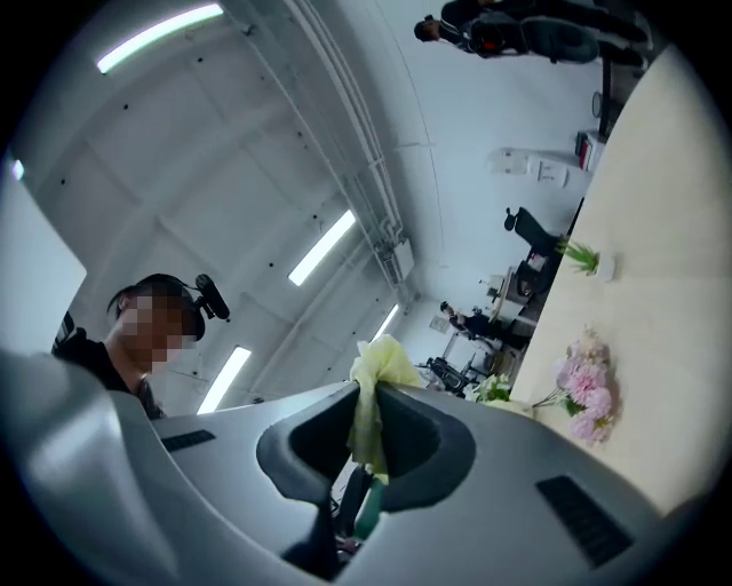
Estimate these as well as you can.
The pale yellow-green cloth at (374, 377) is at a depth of 11cm.
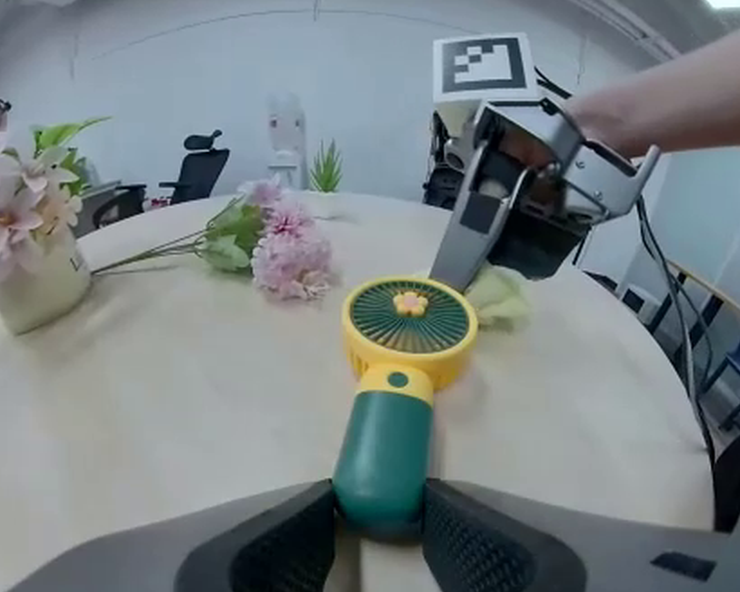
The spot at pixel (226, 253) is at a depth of 25cm.
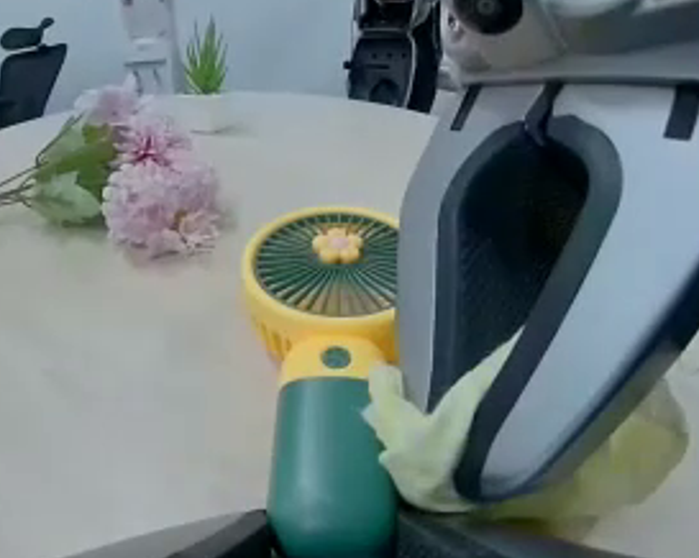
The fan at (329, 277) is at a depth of 13cm.
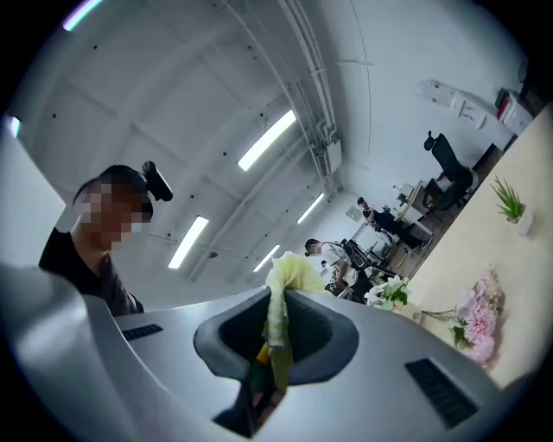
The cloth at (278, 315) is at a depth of 9cm.
